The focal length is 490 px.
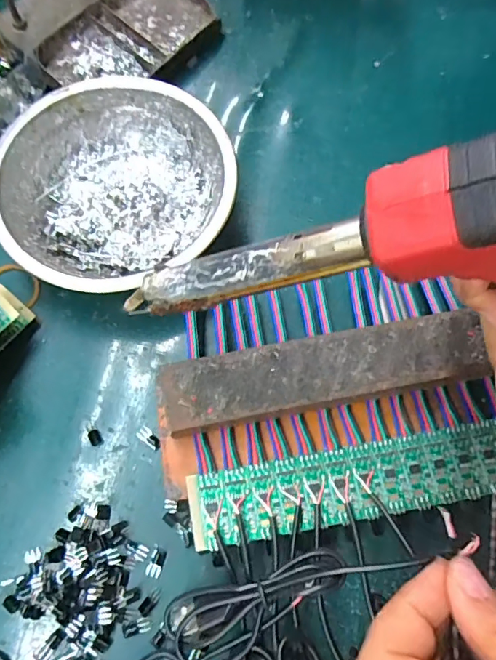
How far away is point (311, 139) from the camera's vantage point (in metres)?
0.312

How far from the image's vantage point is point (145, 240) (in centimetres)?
27.5

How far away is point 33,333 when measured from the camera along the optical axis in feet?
0.886

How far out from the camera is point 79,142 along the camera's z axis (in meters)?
0.297

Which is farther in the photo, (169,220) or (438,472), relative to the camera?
(169,220)

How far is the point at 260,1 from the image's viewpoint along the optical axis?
0.355 m

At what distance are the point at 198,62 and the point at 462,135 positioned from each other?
18.1cm

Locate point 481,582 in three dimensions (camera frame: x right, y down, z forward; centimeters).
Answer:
(7.8, 8.5, 16.2)

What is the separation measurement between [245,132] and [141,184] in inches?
3.33

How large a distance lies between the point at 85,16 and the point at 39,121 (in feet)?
0.331

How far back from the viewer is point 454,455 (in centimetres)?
23.3

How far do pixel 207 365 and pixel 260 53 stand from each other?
234 mm

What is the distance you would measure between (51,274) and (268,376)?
0.390 ft

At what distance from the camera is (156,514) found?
237 mm

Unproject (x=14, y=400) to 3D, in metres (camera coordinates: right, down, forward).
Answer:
(-0.125, 0.038, 0.258)

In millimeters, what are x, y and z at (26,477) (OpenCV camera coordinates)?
(-112, 75, 244)

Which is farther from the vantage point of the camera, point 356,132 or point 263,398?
point 356,132

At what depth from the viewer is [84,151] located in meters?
0.299

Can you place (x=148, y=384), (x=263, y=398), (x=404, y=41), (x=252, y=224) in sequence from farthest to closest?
(x=404, y=41)
(x=252, y=224)
(x=148, y=384)
(x=263, y=398)

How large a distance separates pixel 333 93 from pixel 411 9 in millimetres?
93

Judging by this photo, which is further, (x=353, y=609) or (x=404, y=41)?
(x=404, y=41)

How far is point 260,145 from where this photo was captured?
312 millimetres

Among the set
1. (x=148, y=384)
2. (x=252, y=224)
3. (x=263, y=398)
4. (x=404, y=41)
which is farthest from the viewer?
(x=404, y=41)
